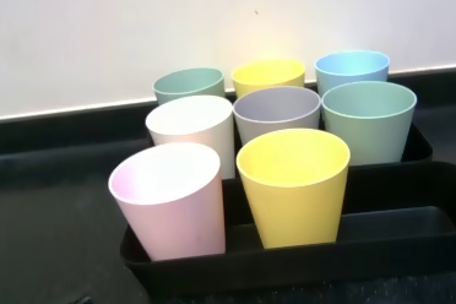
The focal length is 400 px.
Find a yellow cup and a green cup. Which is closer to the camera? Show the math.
Yellow cup: at (292, 161), depth ≈ 29.8 cm
Green cup: at (368, 106), depth ≈ 36.9 cm
Compare the depths: 29.8 < 36.9
Closer: yellow cup
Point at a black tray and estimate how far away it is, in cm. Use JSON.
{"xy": [421, 215], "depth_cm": 33.3}
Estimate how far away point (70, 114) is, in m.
0.48
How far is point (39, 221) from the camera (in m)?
0.39
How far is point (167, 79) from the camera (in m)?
0.43
